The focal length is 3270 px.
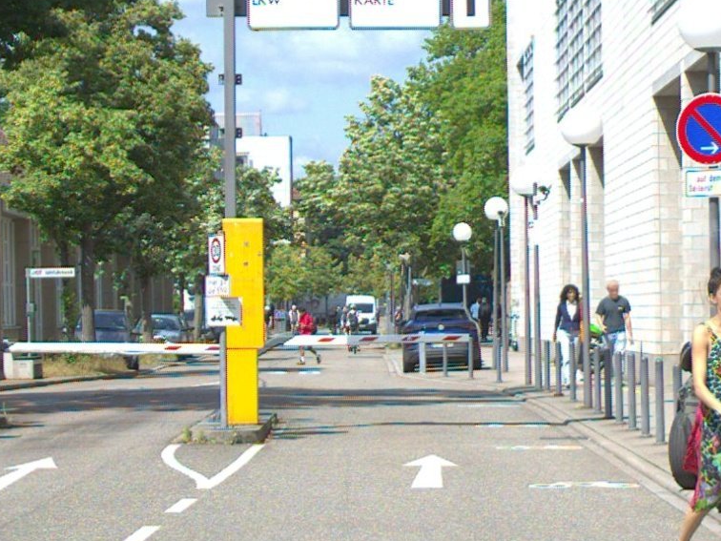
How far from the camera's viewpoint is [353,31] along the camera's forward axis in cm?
3663

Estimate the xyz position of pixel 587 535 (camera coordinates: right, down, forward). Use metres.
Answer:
(1.46, 1.69, 20.95)

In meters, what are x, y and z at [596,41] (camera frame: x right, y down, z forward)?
(5.59, -5.39, 77.53)

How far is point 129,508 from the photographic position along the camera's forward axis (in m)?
23.9

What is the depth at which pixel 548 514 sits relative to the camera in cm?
2311

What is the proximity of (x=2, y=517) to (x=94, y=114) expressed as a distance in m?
51.9

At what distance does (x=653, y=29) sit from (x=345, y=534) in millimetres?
39439

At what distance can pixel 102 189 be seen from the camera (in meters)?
73.8

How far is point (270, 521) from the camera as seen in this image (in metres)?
22.3

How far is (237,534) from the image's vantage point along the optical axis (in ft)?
68.5

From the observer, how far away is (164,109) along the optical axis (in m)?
76.3

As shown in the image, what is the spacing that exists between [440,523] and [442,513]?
1.06 meters

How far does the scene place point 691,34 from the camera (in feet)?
170

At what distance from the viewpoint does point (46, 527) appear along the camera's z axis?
21.6m

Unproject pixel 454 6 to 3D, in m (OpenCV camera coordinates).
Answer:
(1.05, -2.94, 36.66)
